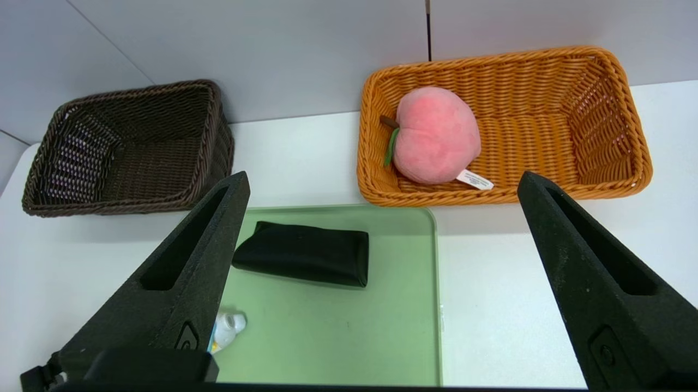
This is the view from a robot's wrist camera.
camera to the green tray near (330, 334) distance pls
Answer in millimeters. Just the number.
428

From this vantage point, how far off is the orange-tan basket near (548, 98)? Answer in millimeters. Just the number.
459

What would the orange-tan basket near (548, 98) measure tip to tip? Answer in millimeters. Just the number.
296

